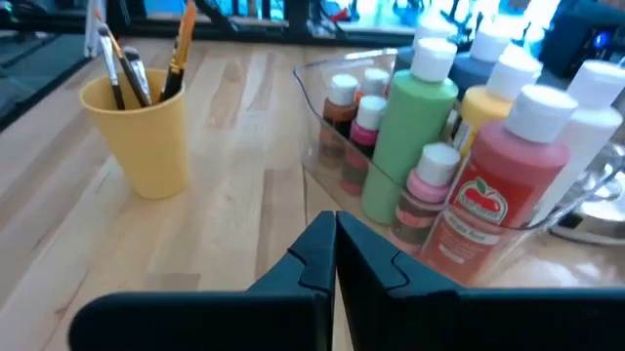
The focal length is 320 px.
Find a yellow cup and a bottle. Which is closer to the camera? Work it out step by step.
Yellow cup: at (144, 132), depth ~ 25.8 cm
Bottle: at (424, 92), depth ~ 22.2 cm
Comparison: 22.2 < 25.8
Closer: bottle
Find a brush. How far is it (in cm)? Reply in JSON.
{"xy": [131, 53], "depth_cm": 28.6}
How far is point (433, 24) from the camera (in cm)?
26.4
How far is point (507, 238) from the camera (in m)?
0.20
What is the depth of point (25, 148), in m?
0.36
